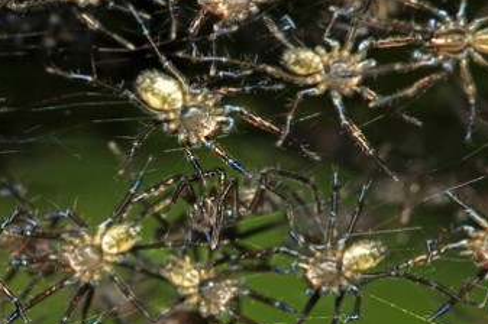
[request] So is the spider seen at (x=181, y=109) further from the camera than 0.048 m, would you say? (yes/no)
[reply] yes
